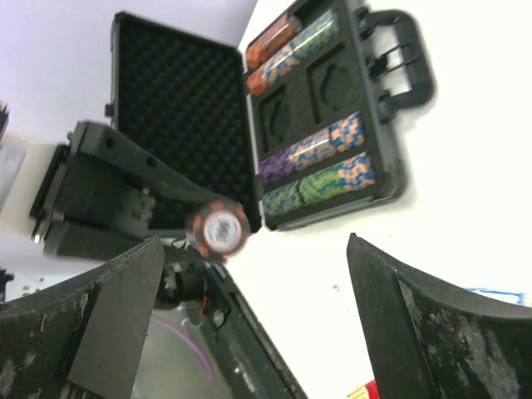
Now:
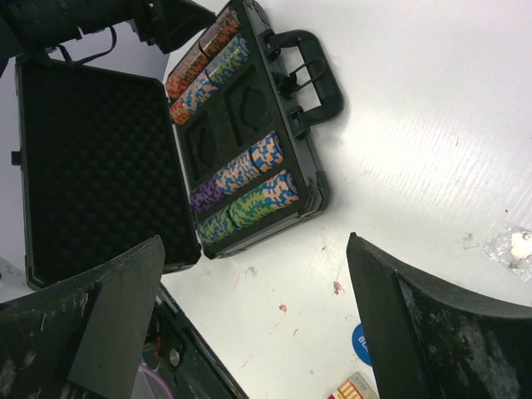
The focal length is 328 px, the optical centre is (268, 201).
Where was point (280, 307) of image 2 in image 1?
[334, 287]
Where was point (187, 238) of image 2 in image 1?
[250, 207]
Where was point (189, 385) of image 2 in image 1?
[230, 345]
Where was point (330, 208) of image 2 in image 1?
[404, 195]
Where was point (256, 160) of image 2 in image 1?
[335, 139]
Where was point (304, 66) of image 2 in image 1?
[397, 49]
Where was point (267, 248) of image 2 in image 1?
[328, 227]
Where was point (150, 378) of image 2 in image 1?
[191, 332]
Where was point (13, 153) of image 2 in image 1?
[107, 106]
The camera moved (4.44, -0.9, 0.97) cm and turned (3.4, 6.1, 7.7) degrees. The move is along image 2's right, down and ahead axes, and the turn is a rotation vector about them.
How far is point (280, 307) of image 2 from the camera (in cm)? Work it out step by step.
Same point in image 1: (334, 287)
Lens distortion: small
Corrected for the turn = (334, 287) rotated by (-3.4, -6.1, -7.7) degrees = (311, 299)
Parallax in x = 311 − 280 = 31 px
Pixels from centre = 311 − 268 = 43 px
Depth = (focal length × move right − pixels from centre × move ahead) ÷ parallax = (328 × 4.44 − 43 × 0.97) ÷ 31 = (1456.32 − 41.71) ÷ 31 = 1414.61 ÷ 31 = 45.6 cm
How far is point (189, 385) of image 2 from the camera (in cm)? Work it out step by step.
Same point in image 1: (230, 345)
Lens distortion: small
Corrected for the turn = (230, 345) rotated by (-3.4, -6.1, -7.7) degrees = (215, 378)
Parallax in x = 215 − 189 = 26 px
Pixels from centre = 215 − 268 = -53 px
Depth = (focal length × move right − pixels from centre × move ahead) ÷ parallax = (328 × 4.44 − (-53) × 0.97) ÷ 26 = (1456.32 − (-51.41)) ÷ 26 = 1507.73 ÷ 26 = 58.0 cm
